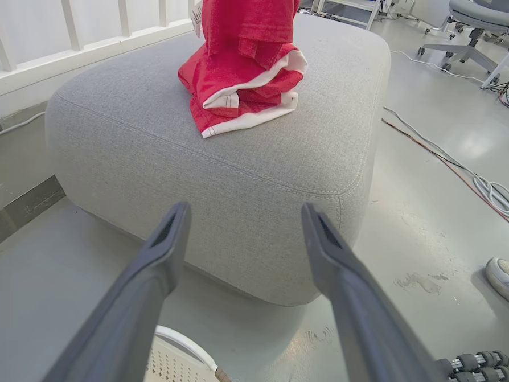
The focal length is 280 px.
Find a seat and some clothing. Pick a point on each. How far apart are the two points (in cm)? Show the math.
Seat: pixel (225, 171), depth ≈ 36.0 cm
Clothing: pixel (242, 74), depth ≈ 36.2 cm
Offset in the image plane ≈ 12.9 cm
Depth offset = 36.2 − 36.0 = 0.2 cm
Total distance = √(offset in the image plane² + depth offset²) = √(12.9² + 0.2²) = 12.9 cm
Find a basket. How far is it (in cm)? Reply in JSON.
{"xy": [192, 370], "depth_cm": 37.8}
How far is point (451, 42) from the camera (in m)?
2.392
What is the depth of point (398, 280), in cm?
65.0
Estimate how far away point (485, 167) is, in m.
1.102
